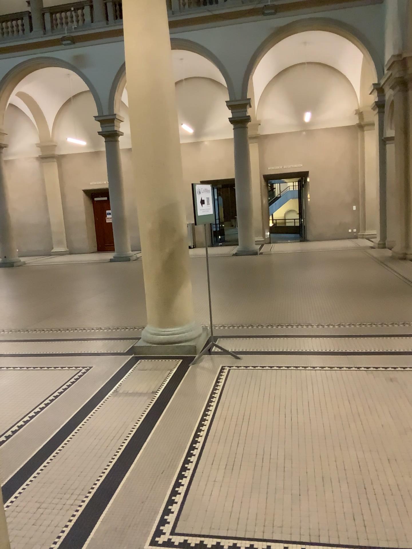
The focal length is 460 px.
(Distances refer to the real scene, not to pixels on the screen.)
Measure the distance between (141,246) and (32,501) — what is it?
9.45 feet

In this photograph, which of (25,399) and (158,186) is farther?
(158,186)

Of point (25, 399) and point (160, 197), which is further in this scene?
point (160, 197)

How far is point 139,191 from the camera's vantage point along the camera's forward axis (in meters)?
4.93

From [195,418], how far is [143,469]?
72 centimetres

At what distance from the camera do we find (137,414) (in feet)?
11.7

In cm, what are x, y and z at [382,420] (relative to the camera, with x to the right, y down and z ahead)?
(124, 106, 319)

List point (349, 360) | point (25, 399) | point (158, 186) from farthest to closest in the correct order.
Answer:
point (158, 186)
point (349, 360)
point (25, 399)

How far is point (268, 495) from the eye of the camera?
8.06 ft

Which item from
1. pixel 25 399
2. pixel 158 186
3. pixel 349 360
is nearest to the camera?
pixel 25 399

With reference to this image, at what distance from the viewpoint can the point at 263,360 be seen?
14.9 ft

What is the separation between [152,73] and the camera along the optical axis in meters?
4.68

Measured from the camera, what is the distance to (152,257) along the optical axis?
16.2 ft

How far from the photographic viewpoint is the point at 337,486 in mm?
2498

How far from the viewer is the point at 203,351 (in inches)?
193

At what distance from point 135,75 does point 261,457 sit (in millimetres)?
3925

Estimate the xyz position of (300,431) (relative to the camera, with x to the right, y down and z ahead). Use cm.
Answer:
(65, 112, 313)

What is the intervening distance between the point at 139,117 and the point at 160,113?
0.81 ft

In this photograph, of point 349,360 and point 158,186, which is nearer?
point 349,360

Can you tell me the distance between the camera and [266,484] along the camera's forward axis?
255 cm

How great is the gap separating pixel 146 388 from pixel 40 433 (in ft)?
3.32

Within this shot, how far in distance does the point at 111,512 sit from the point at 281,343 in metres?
2.93

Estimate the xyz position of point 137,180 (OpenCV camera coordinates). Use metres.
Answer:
(-0.73, -0.95, 4.92)
